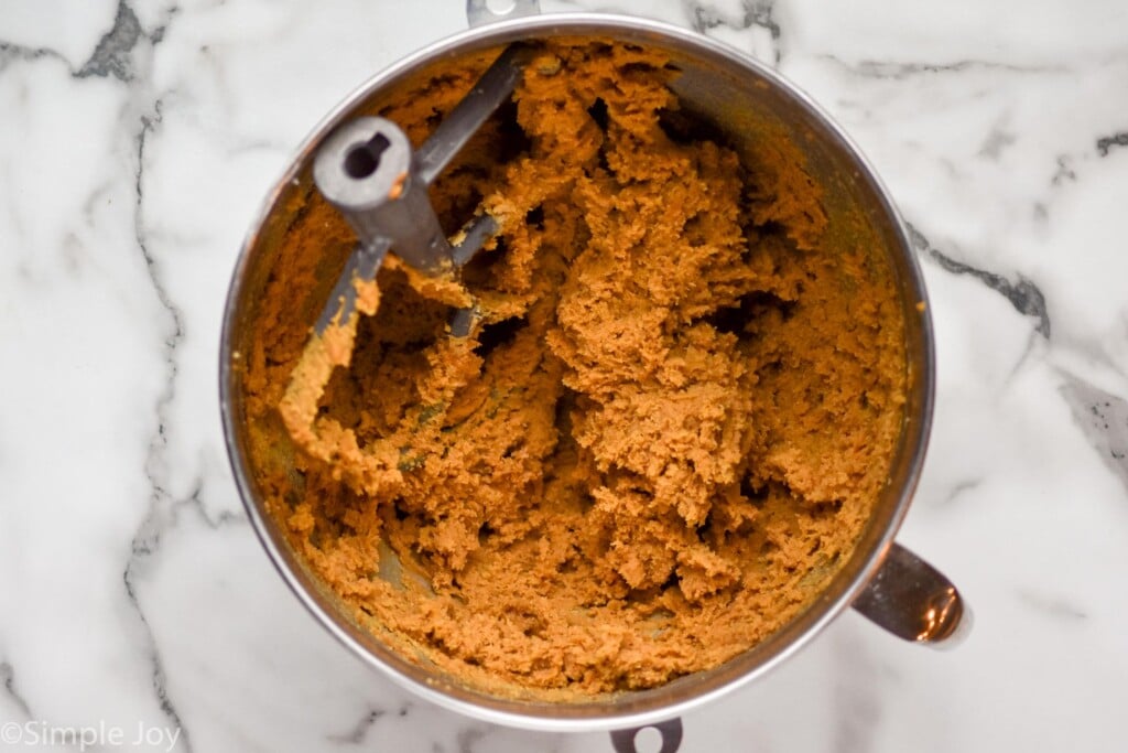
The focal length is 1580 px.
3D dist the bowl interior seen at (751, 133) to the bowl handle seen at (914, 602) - 176 millimetres
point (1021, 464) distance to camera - 635 millimetres
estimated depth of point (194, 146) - 630 millimetres
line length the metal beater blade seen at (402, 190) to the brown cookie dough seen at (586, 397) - 151 millimetres
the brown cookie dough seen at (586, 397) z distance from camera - 618 millimetres
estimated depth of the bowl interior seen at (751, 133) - 571 millimetres
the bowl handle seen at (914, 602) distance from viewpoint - 526 millimetres
